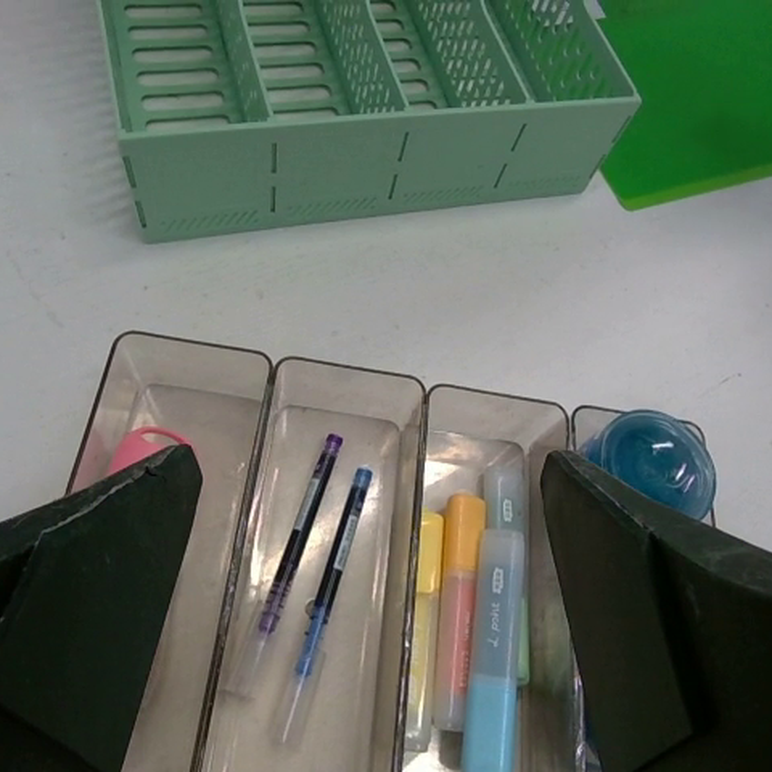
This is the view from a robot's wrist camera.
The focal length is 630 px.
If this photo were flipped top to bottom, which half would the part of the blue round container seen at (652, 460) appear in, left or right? right
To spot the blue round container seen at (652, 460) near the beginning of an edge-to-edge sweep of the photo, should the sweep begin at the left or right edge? right
